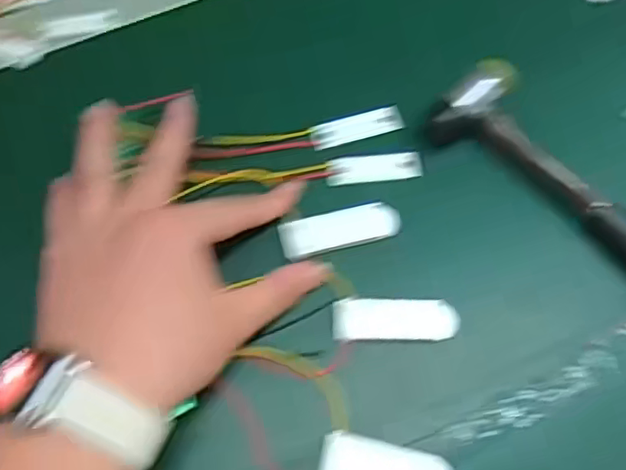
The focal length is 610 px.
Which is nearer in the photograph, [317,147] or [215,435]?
[215,435]

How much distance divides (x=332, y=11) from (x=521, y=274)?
0.294m

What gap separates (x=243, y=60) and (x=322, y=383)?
312 millimetres

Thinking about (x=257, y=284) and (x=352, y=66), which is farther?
(x=352, y=66)

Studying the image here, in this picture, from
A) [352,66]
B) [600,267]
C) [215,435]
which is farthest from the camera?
[352,66]

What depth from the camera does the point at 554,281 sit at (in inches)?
13.10

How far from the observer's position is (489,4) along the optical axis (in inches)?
19.54

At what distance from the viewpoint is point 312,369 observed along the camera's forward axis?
0.302 meters

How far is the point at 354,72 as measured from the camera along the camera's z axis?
20.91 inches

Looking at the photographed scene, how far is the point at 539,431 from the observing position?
12.57 inches

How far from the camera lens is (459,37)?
0.511m

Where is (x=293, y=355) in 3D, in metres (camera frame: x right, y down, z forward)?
(-0.010, 0.060, 0.304)

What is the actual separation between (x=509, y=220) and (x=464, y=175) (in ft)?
0.117

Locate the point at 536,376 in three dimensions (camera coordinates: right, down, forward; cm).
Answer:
(11.3, 7.1, 30.6)

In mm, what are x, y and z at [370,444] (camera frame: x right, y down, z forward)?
(27, 99, 289)

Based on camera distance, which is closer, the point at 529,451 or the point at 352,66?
the point at 529,451

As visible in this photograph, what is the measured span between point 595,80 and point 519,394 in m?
0.269

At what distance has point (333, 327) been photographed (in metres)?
0.311

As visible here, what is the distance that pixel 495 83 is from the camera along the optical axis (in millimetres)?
347

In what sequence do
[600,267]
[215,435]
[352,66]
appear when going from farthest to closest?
[352,66]
[600,267]
[215,435]

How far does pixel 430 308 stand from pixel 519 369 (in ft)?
0.179

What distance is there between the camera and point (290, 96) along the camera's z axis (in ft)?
1.733

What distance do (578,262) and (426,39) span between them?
0.266 m
